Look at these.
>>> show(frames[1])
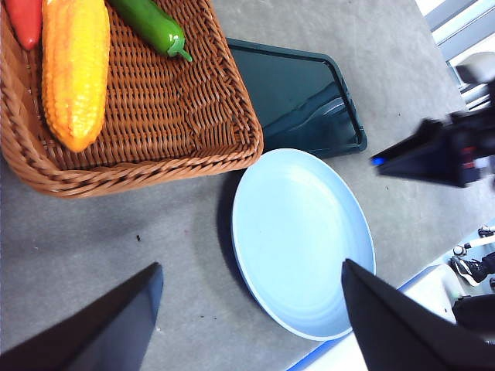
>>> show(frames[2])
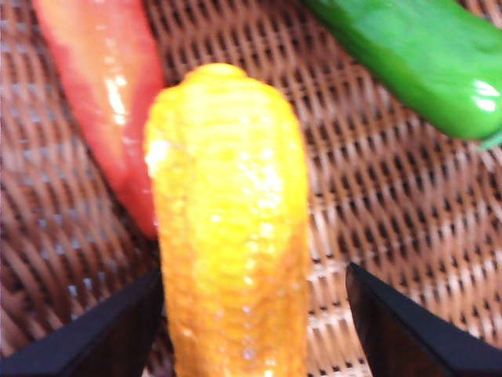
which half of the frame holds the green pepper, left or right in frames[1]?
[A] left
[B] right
A
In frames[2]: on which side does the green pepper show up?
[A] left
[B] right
B
